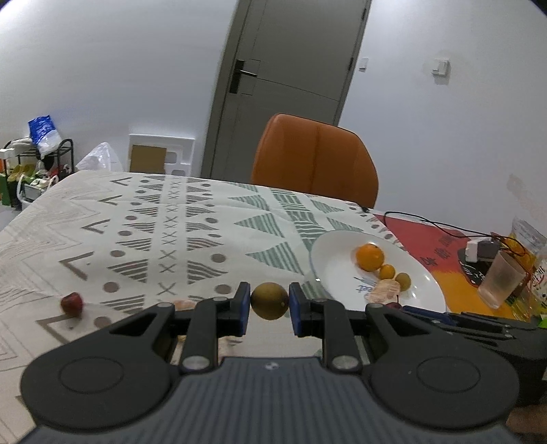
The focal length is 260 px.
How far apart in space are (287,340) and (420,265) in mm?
255

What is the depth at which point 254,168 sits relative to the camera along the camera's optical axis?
70.0 cm

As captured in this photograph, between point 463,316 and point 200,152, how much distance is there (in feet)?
5.556

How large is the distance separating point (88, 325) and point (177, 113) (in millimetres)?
1587

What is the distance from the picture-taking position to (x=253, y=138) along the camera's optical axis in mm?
1653

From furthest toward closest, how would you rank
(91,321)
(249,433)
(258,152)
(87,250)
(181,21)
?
(181,21), (258,152), (87,250), (91,321), (249,433)

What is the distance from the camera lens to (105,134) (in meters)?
1.385

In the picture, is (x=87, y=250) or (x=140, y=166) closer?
(x=87, y=250)

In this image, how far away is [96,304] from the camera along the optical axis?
20.3 cm

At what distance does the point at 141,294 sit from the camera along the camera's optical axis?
235 millimetres

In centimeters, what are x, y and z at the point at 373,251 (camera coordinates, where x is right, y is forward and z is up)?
(15.1, 35.3, -3.4)

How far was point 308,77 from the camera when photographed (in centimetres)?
149.5

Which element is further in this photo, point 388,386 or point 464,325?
point 464,325

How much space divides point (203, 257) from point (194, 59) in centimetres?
153.2

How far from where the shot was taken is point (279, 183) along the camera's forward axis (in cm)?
75.6

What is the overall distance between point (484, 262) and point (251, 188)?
651 mm

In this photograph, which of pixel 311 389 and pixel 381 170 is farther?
pixel 381 170

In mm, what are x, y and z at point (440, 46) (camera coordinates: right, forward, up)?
(798, 757, 855)

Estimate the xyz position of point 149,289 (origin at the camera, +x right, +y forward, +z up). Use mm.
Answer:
(-130, 243, -66)

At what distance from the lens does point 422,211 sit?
98.8cm

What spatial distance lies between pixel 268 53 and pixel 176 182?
1.375 metres

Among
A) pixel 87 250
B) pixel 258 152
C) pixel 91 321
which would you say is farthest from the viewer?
pixel 258 152

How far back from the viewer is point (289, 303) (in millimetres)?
131
